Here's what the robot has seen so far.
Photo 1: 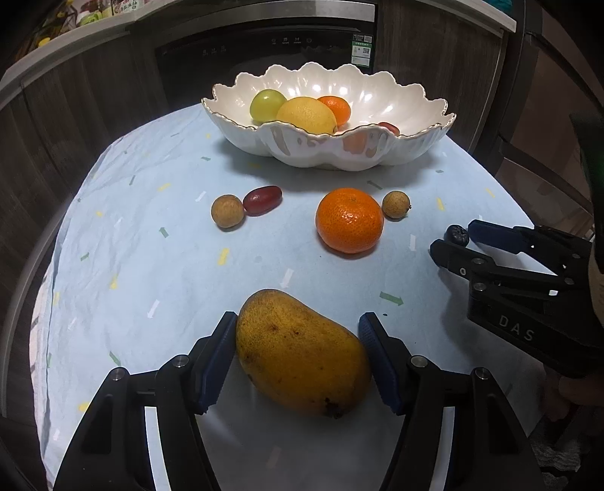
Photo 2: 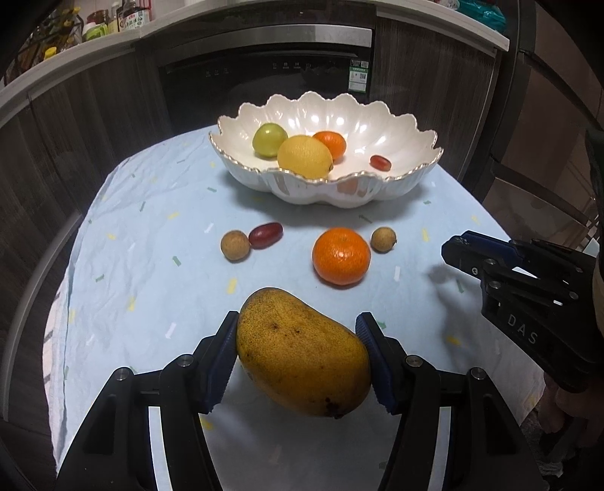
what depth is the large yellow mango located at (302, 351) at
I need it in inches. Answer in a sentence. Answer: It's roughly 3.5 in from the lens.
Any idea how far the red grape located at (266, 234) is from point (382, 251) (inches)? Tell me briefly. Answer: Looks like 4.1 in.
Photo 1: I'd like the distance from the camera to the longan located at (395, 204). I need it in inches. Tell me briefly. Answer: Approximately 6.5 in.
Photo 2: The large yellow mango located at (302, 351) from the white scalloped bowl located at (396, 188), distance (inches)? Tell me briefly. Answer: Around 6.7 in.
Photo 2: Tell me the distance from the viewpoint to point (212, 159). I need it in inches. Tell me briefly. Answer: 12.4 in or so.
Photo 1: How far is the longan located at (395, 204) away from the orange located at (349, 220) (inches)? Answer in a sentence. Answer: They're about 2.2 in apart.
